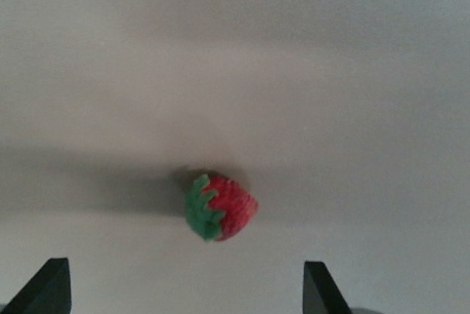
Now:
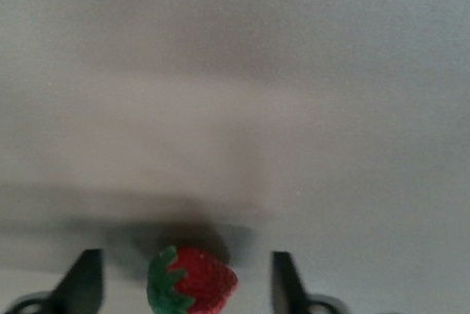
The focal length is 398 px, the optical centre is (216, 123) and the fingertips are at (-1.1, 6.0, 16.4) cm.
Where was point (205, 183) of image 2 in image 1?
[229, 126]
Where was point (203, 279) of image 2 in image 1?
[231, 199]
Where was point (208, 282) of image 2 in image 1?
[235, 202]
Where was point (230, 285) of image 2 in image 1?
[253, 206]
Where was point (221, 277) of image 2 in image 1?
[245, 200]
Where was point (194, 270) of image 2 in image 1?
[224, 192]
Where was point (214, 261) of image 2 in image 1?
[239, 187]
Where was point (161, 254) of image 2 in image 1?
[195, 182]
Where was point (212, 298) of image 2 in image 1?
[239, 212]
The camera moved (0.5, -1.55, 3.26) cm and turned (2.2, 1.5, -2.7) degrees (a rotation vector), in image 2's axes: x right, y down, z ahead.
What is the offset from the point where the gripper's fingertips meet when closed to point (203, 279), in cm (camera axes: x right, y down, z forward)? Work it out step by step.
In image 1: (231, 199)
Lens distortion: small
Corrected for the turn = (231, 199) rotated by (-2.2, -1.5, 2.7) degrees = (217, 215)
Parallax in y = 215 - 279 = -64 px
Pixels from centre = 215 - 123 = 92 px
Depth = (focal length * move down - pixels from centre * move ahead) / parallax = (398 * (-1.55) - 92 * 3.26) / (-64) = (-616.9 - 299.92) / (-64) = -916.82 / (-64) = 14.3 cm
Right of the camera = (x - centre x) * depth / focal length = (203 - 216) * 14.3 / 398 = -0.5 cm
Down from the camera = (y - centre y) * depth / focal length = (279 - 123) * 14.3 / 398 = 5.6 cm
Offset = (right, down, depth) - fingertips = (-0.5, 5.6, 14.3) - (-1.1, 6.0, 16.4) = (0.6, -0.4, -2.1) cm
Would the fingertips close on that exact spot? yes
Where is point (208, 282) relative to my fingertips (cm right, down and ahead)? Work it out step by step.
In image 1: (235, 202)
Lens distortion: small
Corrected for the turn = (235, 202) rotated by (-2.2, -1.5, 2.7) degrees = (221, 219)
Parallax in y = 219 - 282 = -63 px
Pixels from centre = 219 - 123 = 96 px
Depth = (focal length * move down - pixels from centre * move ahead) / parallax = (398 * (-1.55) - 96 * 3.26) / (-63) = (-616.9 - 312.96) / (-63) = -929.86 / (-63) = 14.8 cm
Right of the camera = (x - centre x) * depth / focal length = (208 - 216) * 14.8 / 398 = -0.3 cm
Down from the camera = (y - centre y) * depth / focal length = (282 - 123) * 14.8 / 398 = 5.9 cm
Offset = (right, down, depth) - fingertips = (-0.3, 5.9, 14.8) - (-1.1, 6.0, 16.4) = (0.8, -0.1, -1.6) cm
Would the fingertips close on that exact spot? yes
